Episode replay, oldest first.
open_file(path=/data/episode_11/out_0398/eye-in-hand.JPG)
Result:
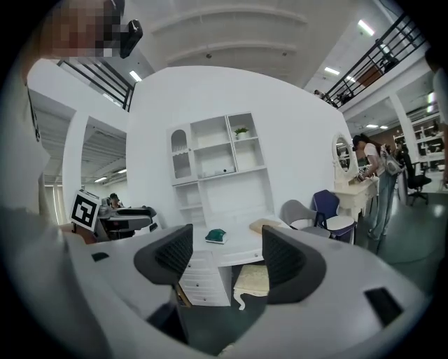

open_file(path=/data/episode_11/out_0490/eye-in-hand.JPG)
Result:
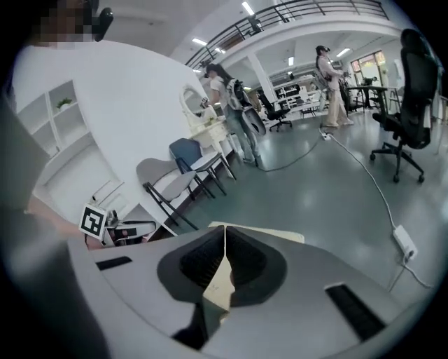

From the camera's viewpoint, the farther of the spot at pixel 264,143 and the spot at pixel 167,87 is the spot at pixel 264,143.
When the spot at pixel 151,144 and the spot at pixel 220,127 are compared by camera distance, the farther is the spot at pixel 220,127.
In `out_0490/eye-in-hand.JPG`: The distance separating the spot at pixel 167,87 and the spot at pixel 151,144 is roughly 1.09 m.
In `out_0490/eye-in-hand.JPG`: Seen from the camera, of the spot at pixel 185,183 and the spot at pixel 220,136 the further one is the spot at pixel 220,136.
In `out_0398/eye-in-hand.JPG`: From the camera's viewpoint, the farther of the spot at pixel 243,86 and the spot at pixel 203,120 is the spot at pixel 243,86.
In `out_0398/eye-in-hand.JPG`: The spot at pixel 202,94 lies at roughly 1.41 m from the camera.
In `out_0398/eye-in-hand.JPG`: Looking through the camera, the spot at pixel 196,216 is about 1.30 m away.
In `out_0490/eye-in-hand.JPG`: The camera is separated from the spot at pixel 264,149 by 1.93 m.
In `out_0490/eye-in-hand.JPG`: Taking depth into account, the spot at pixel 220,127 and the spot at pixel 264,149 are 0.97 m apart.
